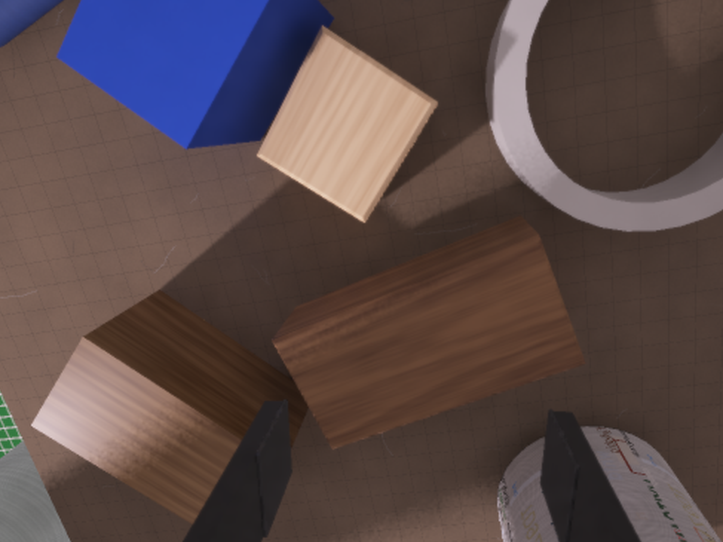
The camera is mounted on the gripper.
Query: How far into the scene is the can @ column 658, row 524, counting from the camera? Roughly is fine.
Result: 6 inches.
Query: Let me know the depth of the block @ column 431, row 334. Roughly is fine.
Result: 6 inches.
Query: Can you tell how far pixel column 352, row 426 is from the camera? Roughly is fine.
Result: 7 inches.
Query: Q: distance between the block @ column 431, row 334 and the can @ column 658, row 524? Roughly is fine.
Result: 4 inches.
Query: is the camera less than 15 inches away from pixel column 478, row 308
Answer yes or no.
Result: Yes.
